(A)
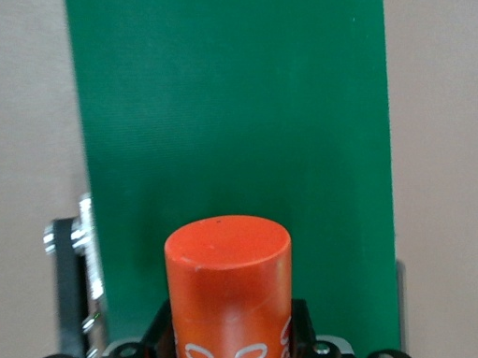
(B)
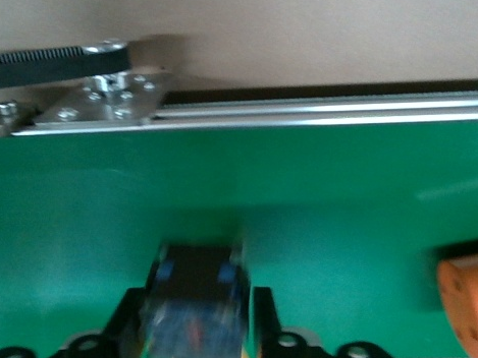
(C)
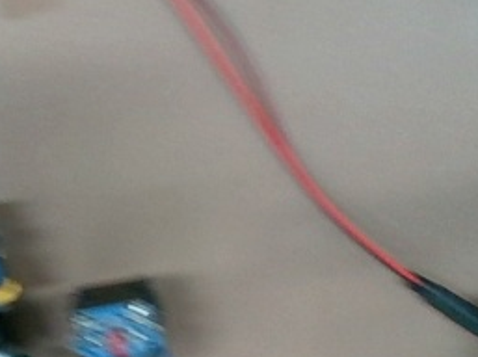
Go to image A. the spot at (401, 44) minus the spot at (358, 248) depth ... 0.080 meters
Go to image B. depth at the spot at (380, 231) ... 0.186 meters
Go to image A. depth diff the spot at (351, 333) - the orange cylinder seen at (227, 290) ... 0.073 meters
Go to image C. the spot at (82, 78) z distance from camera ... 0.284 meters
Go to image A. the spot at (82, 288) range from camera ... 0.185 meters
